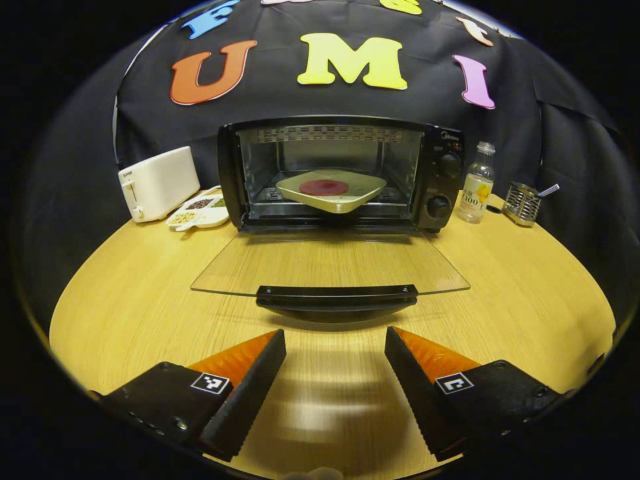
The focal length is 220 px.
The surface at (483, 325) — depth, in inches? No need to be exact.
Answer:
The camera is 6 in from the surface at (483, 325).
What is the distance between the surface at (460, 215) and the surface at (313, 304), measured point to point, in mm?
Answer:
Straight line: 371 mm.
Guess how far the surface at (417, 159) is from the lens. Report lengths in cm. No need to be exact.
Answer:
The camera is 25 cm from the surface at (417, 159).
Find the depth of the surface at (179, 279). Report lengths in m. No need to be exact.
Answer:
Close to 0.25 m.
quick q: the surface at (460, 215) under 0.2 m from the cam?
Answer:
No.
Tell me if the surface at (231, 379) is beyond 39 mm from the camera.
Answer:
Yes.
